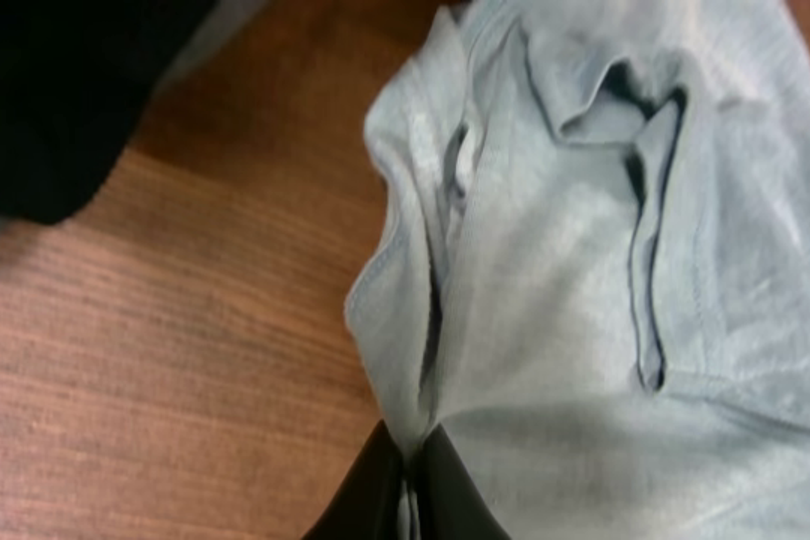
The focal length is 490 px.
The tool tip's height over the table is 5.7 centimeters.
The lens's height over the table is 14.7 centimeters.
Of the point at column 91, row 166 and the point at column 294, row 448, the point at column 294, row 448 is lower.
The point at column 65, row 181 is 3.4 centimeters above the table.
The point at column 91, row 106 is 3.8 centimeters above the table.
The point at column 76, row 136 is 3.7 centimeters above the table.
